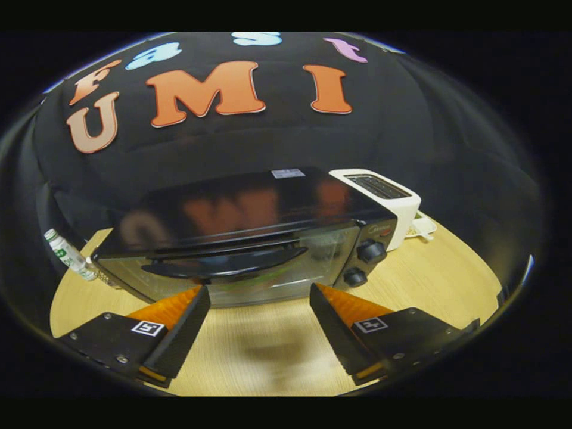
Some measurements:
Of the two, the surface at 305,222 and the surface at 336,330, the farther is the surface at 305,222.
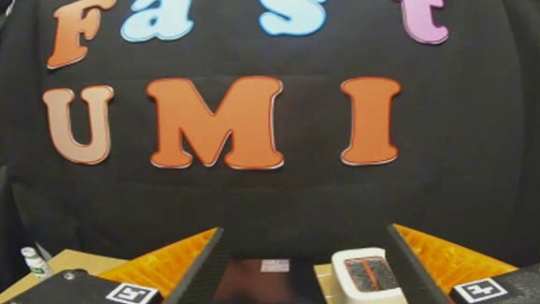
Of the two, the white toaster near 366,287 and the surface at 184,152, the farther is the surface at 184,152.
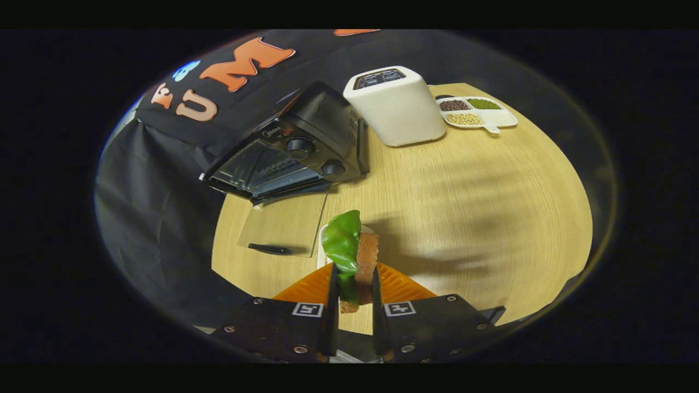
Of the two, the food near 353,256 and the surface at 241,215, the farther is the surface at 241,215.
